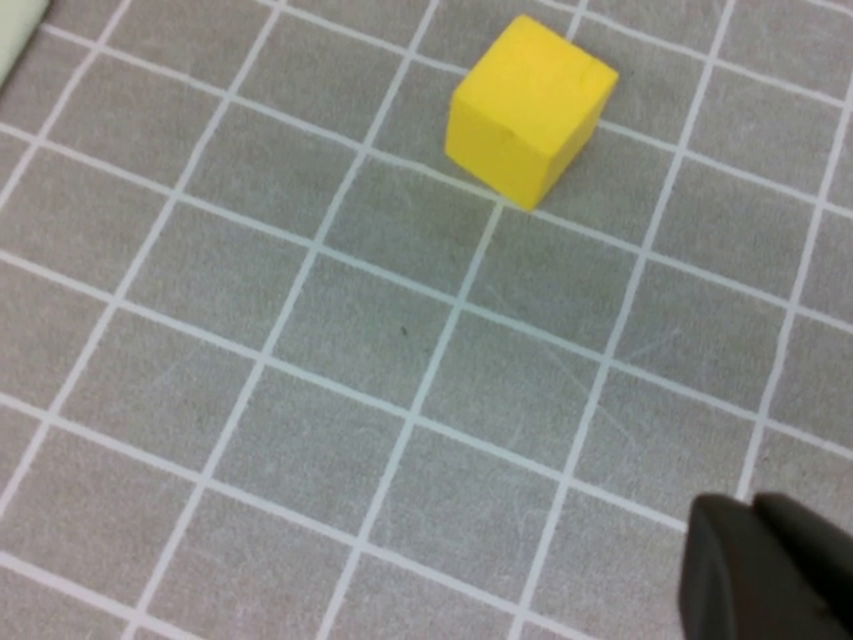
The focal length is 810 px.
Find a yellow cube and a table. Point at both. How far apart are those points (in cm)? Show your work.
Yellow cube: at (532, 108), depth ~ 23.4 cm
Table: at (268, 402), depth ~ 24.0 cm
Difference across the image ~ 11.5 cm
Depth difference = 24.0 - 23.4 = 0.6 cm
Distance = sqrt(difference across the image**2 + depth difference**2) = sqrt(11.5**2 + 0.6**2) = 11.5 cm
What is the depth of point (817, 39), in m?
0.290
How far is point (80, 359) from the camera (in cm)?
24.2
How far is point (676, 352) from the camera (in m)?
0.251
